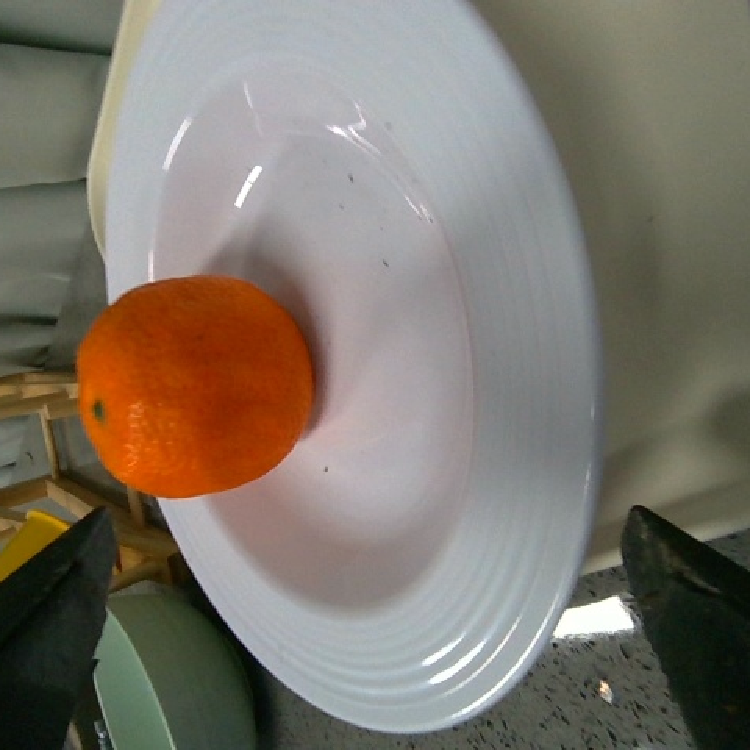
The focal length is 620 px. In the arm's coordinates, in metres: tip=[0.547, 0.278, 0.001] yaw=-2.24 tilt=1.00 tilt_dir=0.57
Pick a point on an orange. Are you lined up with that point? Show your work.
Orange: pixel (194, 367)
Where the gripper would land if lowered vertically: (524, 468)
Gap right in the image ≈ -0.093 m
Gap up in the image ≈ 0.005 m
Image right, in the arm's axes = (cos(yaw), sin(yaw)) = (cos(-2.24), sin(-2.24)) = (-0.620, -0.784)
Image up, in the arm's axes = (-sin(yaw), cos(yaw)) = (0.784, -0.620)
Move = gap right × image right + gap up × image up = -0.093 × (-0.620, -0.784) + 0.005 × (0.784, -0.620) = (0.062, 0.070) m
Goal = tip + move = (0.547, 0.278) + (0.062, 0.070) = (0.609, 0.348) m
Length of the move = √(0.062² + 0.070²) = 0.094 m
Lined up (within 0.02 m)? 0.094 ≥ 0.02, so no
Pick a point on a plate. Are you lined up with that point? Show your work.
Plate: pixel (350, 157)
Where the gripper would land if lowered vertically: (524, 468)
Gap right in the image ≈ -0.076 m
Gap up in the image ≈ 0.066 m
Image right, in the arm's axes = (cos(yaw), sin(yaw)) = (cos(-2.24), sin(-2.24)) = (-0.620, -0.784)
Image up, in the arm's axes = (-sin(yaw), cos(yaw)) = (0.784, -0.620)
Move = gap right × image right + gap up × image up = -0.076 × (-0.620, -0.784) + 0.066 × (0.784, -0.620) = (0.099, 0.019) m
Goal = tip + move = (0.547, 0.278) + (0.099, 0.019) = (0.646, 0.297) m
Length of the move = √(0.099² + 0.019²) = 0.101 m
Lined up (within 0.02 m)? 0.101 ≥ 0.02, so no
